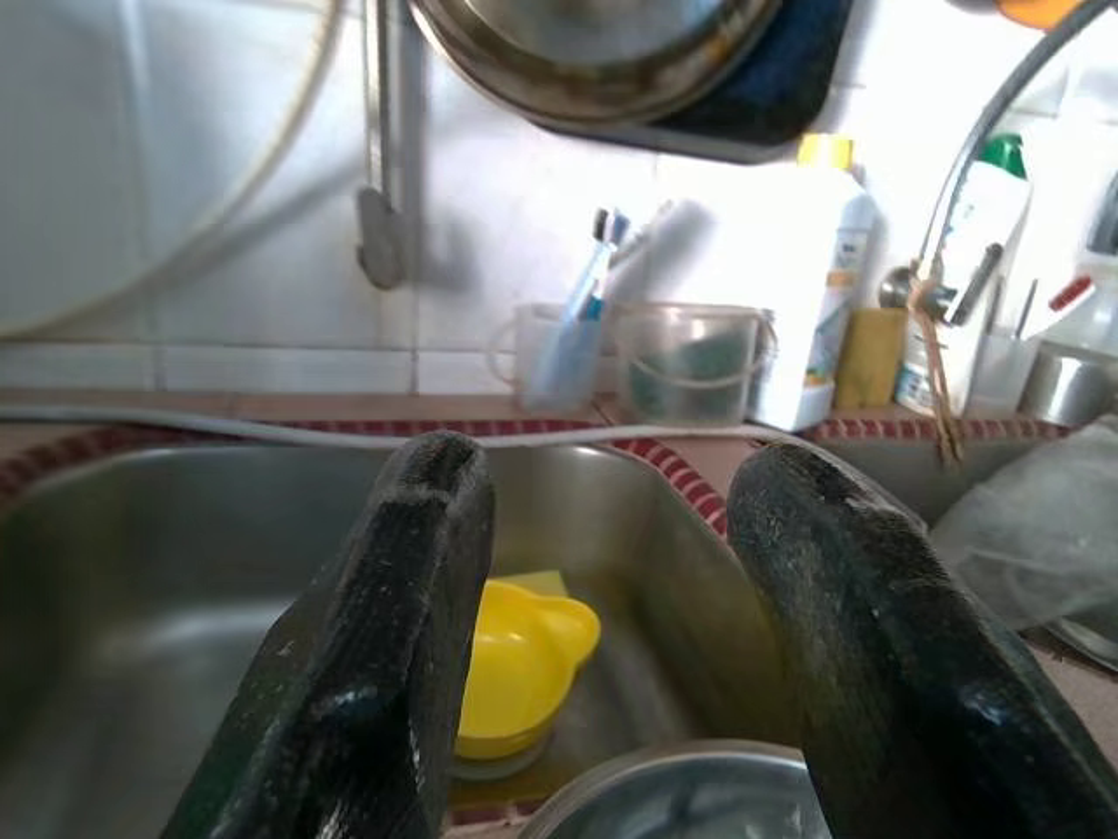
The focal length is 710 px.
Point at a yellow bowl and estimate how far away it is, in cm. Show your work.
Position in the image: (512, 659)
Edges: (514, 754), (544, 596)
Size in the image = √((544 − 514)² + (754 − 596)²) = 161 px
True size ≈ 10.0 cm
Depth = focal length × true size ÷ size in the image = 710 × 10.0 ÷ 161 = 44.1 cm
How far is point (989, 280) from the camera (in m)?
0.601
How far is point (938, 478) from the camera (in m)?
0.645
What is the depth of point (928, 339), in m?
0.637
